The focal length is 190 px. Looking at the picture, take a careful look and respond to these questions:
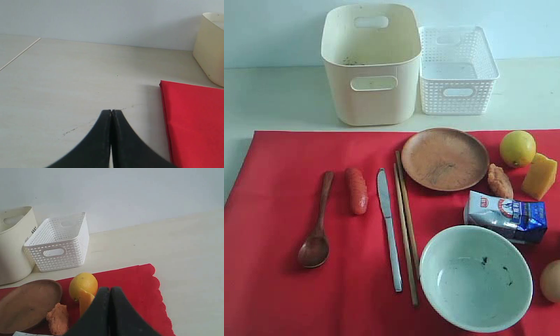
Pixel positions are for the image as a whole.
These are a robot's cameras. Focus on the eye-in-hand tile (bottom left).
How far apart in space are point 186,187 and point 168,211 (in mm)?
96

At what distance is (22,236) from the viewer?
502 millimetres

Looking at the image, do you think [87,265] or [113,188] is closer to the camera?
[87,265]

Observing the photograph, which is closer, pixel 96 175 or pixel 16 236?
pixel 16 236

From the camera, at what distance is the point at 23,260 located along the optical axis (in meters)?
0.501

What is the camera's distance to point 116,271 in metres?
0.452

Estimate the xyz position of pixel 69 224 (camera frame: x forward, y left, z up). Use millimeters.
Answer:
(669, 150, 96)

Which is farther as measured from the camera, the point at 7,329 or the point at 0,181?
the point at 0,181

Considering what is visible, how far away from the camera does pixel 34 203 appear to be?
2.089ft

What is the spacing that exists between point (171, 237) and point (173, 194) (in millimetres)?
171

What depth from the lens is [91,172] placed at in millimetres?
592

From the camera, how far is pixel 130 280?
0.420m

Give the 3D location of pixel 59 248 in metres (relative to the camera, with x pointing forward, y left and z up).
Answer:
(0.482, 0.134, 0.010)

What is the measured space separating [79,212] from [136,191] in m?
0.205

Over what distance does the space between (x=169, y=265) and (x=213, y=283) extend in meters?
0.102

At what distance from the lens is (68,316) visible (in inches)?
14.46

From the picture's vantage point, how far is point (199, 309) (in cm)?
34.3

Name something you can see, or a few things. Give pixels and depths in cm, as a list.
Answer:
- plate (24, 305): 41.3 cm
